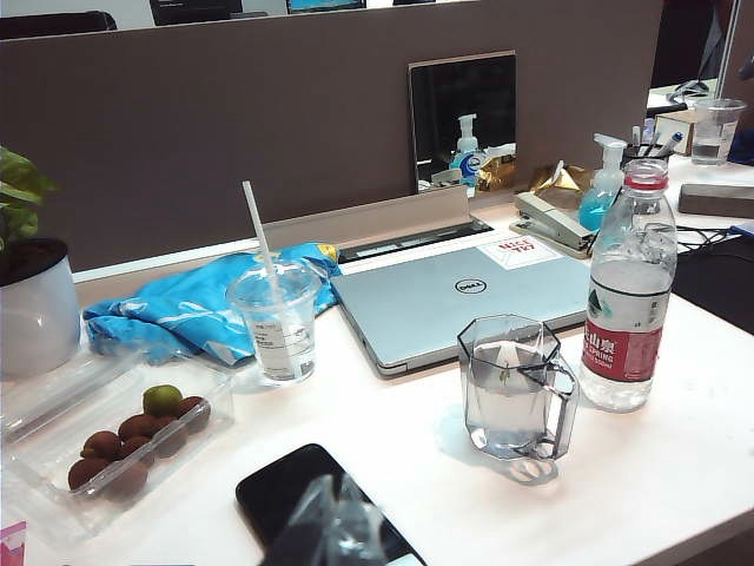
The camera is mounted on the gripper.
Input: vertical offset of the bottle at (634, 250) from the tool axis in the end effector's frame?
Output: In the gripper frame, the vertical correction needed to align with the bottle at (634, 250) is 4.2 inches down.
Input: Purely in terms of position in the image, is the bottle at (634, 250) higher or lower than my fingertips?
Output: In the image, the bottle at (634, 250) appears higher than the fingertips.
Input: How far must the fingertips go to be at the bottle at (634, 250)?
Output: The gap between the jaw tips and the bottle at (634, 250) is about 15.7 inches.
